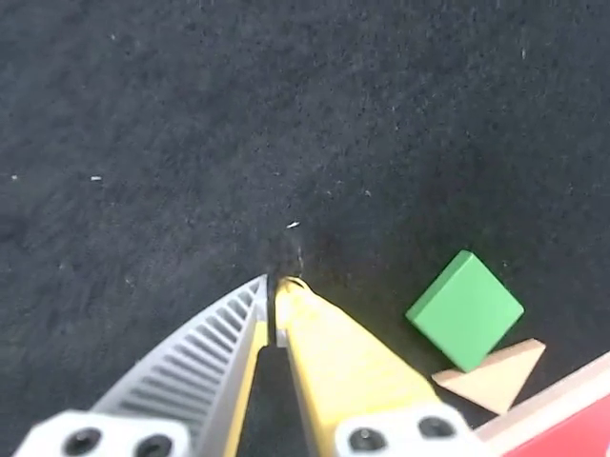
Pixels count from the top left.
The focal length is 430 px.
- camera to the green square seen at (x=465, y=308) distance pls
- 16.5cm
- Camera-to-point at (x=407, y=49) range?
- 15.8cm
- please estimate depth for the point at (x=288, y=211)
- 15.7cm
